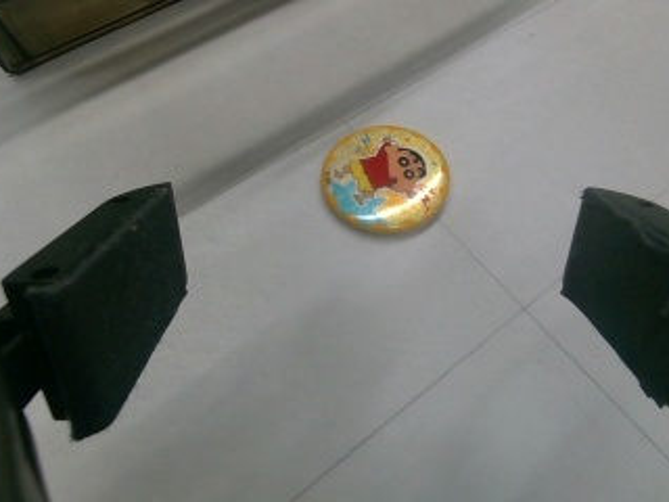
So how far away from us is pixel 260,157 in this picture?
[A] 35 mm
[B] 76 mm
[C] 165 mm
[C] 165 mm
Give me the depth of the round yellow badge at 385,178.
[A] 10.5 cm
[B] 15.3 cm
[B] 15.3 cm
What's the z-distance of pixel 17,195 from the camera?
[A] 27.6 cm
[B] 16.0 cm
[B] 16.0 cm
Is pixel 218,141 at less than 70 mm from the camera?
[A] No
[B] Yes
[A] No
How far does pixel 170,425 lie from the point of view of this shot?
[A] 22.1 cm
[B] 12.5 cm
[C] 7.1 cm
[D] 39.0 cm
[B] 12.5 cm
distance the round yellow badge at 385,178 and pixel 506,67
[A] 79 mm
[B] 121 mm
[A] 79 mm
